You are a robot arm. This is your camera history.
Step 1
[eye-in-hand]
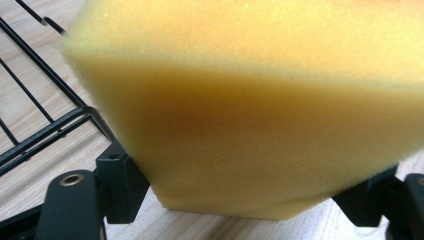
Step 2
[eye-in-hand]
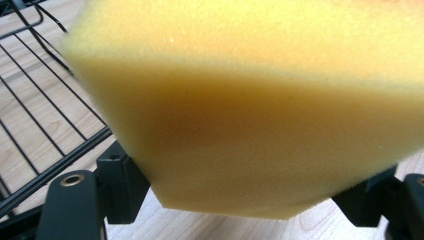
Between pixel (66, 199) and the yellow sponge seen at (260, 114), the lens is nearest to the yellow sponge seen at (260, 114).
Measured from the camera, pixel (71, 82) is 241 mm away.
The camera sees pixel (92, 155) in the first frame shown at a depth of 140 mm.
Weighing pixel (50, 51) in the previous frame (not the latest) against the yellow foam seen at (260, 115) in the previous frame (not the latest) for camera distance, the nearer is the yellow foam seen at (260, 115) in the previous frame (not the latest).
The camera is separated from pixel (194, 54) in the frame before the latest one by 29 mm.
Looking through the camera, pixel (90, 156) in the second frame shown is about 189 mm away.
